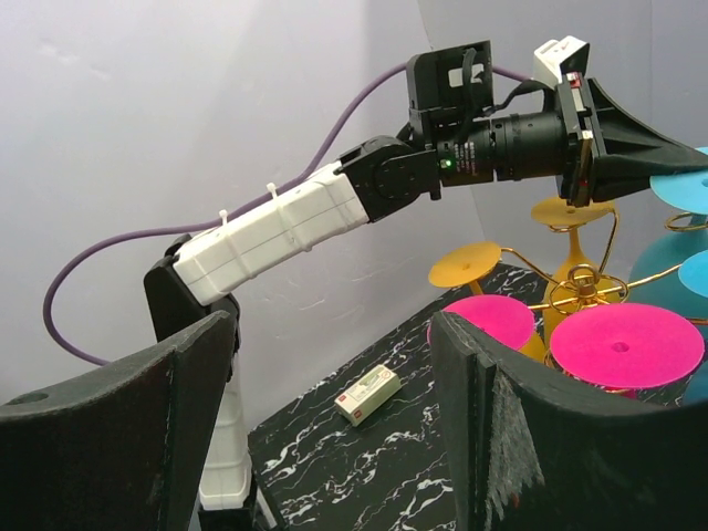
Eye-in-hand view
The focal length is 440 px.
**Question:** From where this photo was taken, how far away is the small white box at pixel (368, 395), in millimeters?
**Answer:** 758

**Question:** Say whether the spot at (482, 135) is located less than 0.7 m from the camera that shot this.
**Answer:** Yep.

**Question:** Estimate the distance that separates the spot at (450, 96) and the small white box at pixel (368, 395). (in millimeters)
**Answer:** 541

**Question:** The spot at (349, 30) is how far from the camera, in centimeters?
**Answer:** 82.4

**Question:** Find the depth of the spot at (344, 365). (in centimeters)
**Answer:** 92.5

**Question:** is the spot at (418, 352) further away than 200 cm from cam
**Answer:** Nope.

